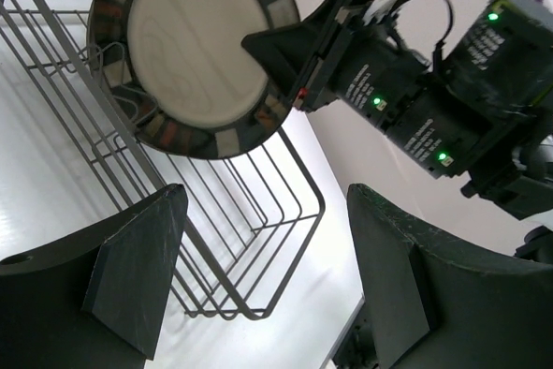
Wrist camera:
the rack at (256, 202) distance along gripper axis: 222 millimeters
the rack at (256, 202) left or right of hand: left
